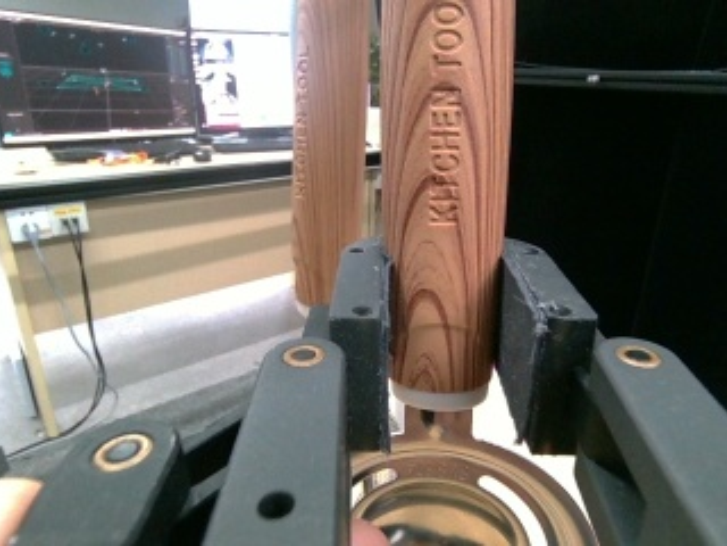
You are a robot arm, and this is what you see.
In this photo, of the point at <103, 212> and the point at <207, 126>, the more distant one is the point at <207, 126>.
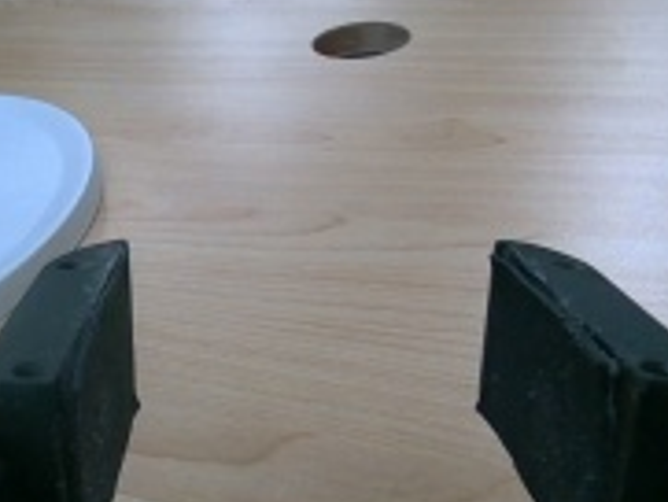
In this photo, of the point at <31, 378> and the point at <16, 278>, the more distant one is the point at <16, 278>.
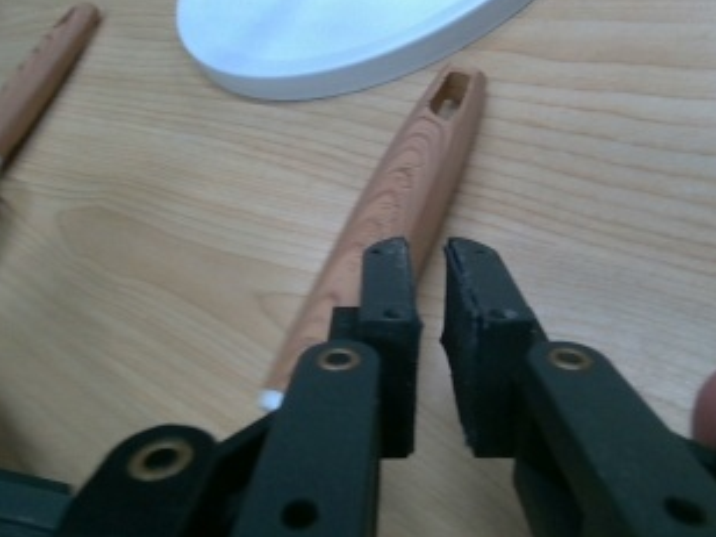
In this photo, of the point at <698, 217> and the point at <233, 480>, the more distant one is the point at <698, 217>.
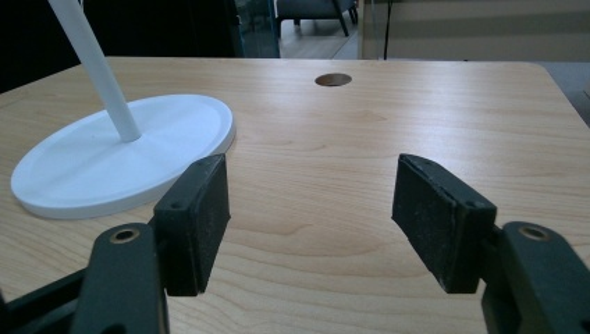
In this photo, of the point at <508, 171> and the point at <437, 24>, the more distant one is the point at <437, 24>.
